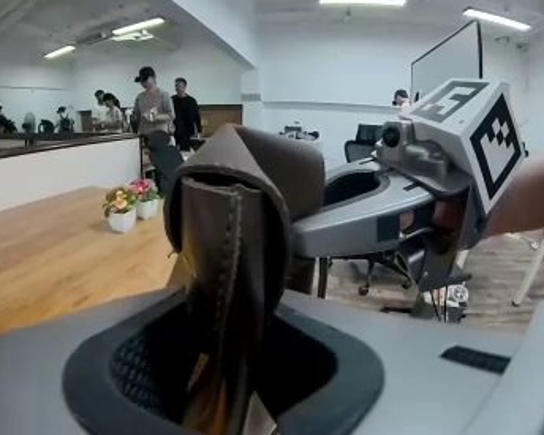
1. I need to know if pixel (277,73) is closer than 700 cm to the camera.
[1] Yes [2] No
1
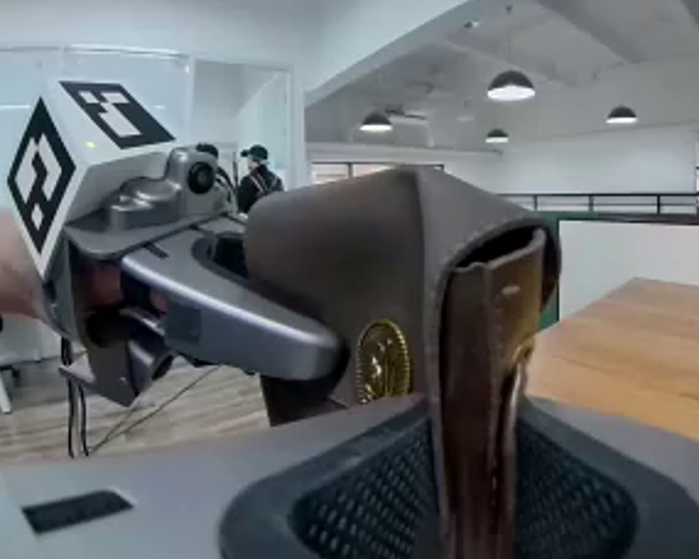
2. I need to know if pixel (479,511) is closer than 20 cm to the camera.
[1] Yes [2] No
1
